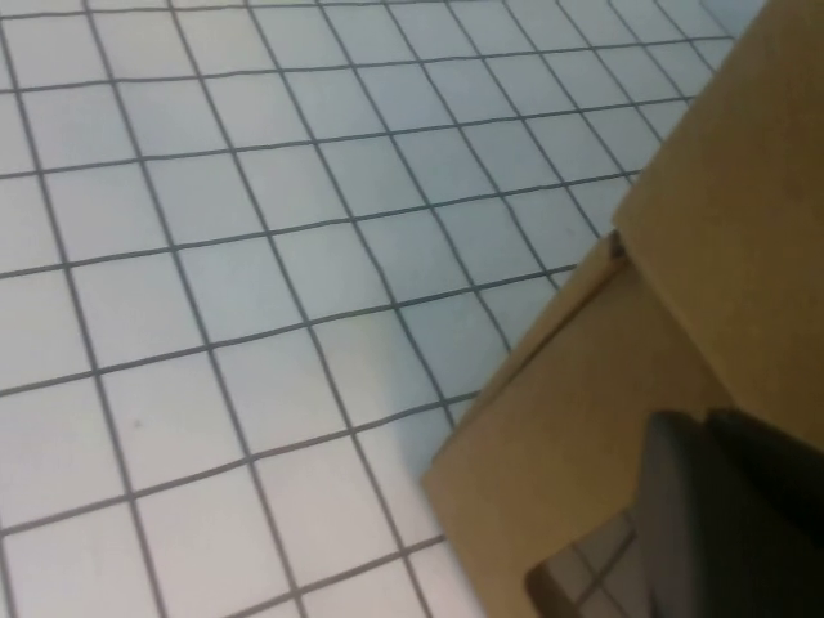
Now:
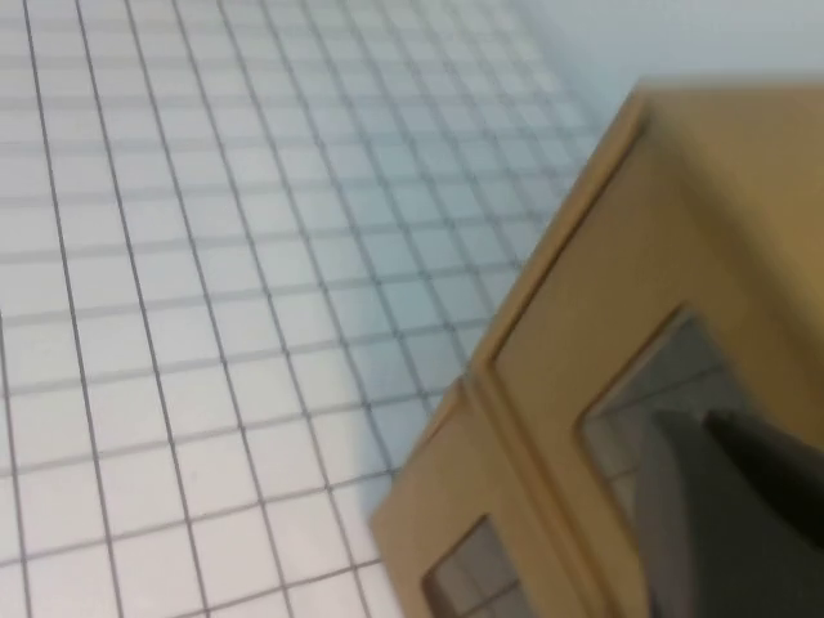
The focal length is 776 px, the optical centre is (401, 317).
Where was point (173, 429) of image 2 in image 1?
[100, 354]
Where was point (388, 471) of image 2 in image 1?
[440, 403]
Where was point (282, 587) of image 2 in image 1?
[293, 594]
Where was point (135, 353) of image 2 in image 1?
[34, 239]
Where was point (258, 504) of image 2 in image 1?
[243, 462]
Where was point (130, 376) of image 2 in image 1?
[26, 275]
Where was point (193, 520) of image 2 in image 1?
[139, 494]
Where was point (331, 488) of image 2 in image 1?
[356, 432]
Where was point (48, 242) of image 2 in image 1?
out of view
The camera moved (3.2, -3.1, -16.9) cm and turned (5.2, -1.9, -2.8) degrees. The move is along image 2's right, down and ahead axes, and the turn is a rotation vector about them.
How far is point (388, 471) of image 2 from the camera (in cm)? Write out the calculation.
In image 1: (440, 403)
Lens distortion: small
With the camera's turn undone = (440, 403) rotated by (-5.2, 1.9, 2.8) degrees = (461, 478)
Disparity in x = 461 - 388 = 73 px
Pixels from centre = 461 - 401 = 60 px
Depth = (focal length * move right - pixels from centre * move ahead) / disparity = (776 * 3.2 - 60 * (-16.9)) / 73 = (2483.2 - (-1014)) / 73 = 3497.2 / 73 = 47.9 cm
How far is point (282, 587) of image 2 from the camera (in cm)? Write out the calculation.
In image 1: (293, 594)
Lens distortion: small
With the camera's turn undone = (293, 594) rotated by (-5.2, 1.9, 2.8) degrees = (300, 670)
Disparity in y = 670 - 587 = 83 px
Pixels from centre = 670 - 317 = 353 px
Depth = (focal length * move down - pixels from centre * move ahead) / disparity = (776 * (-3.1) - 353 * (-16.9)) / 83 = (-2405.6 - (-5965.7)) / 83 = 3560.1 / 83 = 42.9 cm
